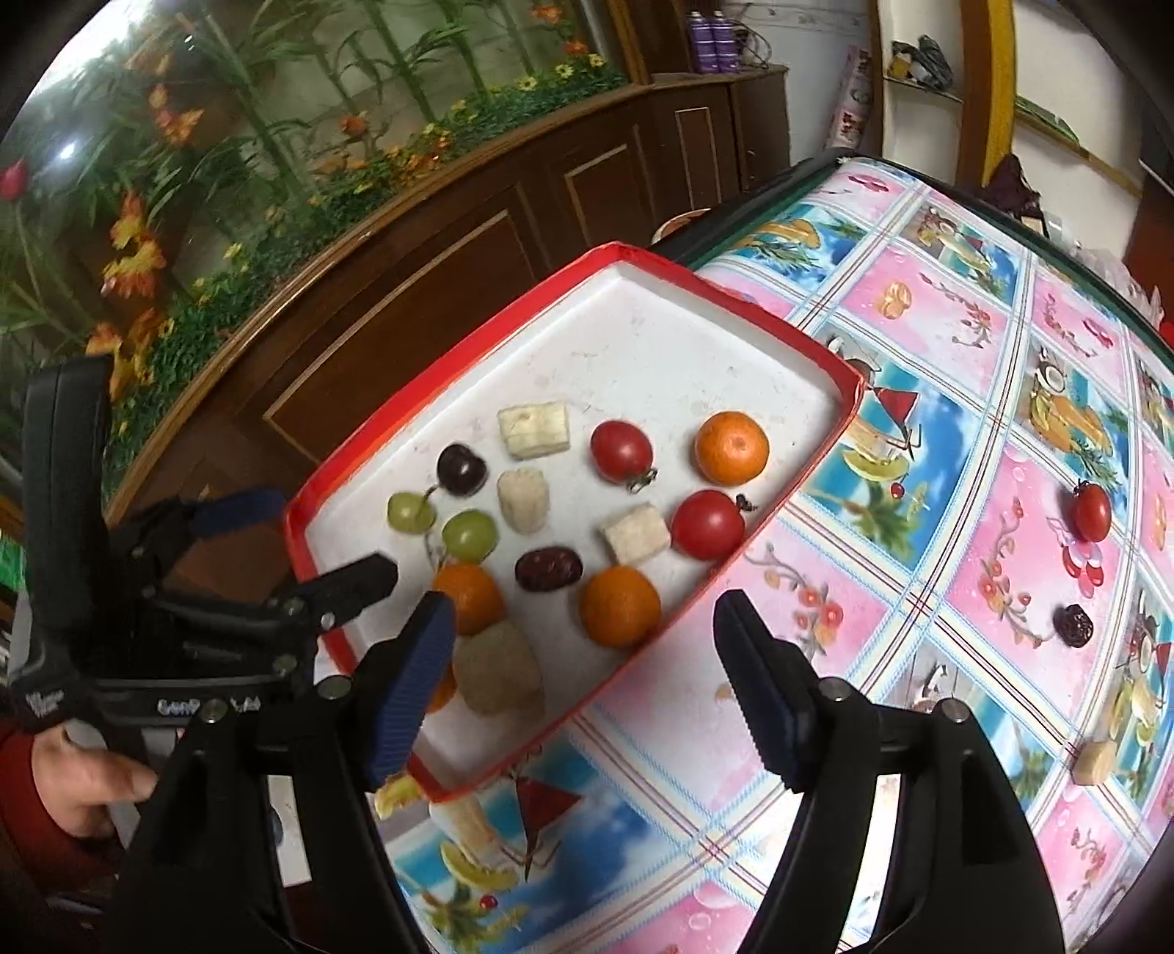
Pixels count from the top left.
(1) Let me know the length of the dark date seen at x=552, y=568. (in inches)
Solution: ~1.3 in
(2) Work out how far the beige chunk seen at x=495, y=667 is from the camera's viewpoint. (in inches)
Solution: ~6.8 in
(3) If I'm looking through this camera, how far away is the red-rimmed white tray seen at x=625, y=336 in inches?
Solution: ~11.1 in
(4) I need the width of the dark date seen at x=552, y=568. (in inches)
Solution: ~0.8 in
(5) How far does the cherry tomato seen at x=706, y=528 lie from the point of view of this shot in inches?
Solution: ~7.4 in
(6) Edge to edge, how wide is the cherry tomato seen at x=706, y=528 in inches?
Solution: ~1.3 in
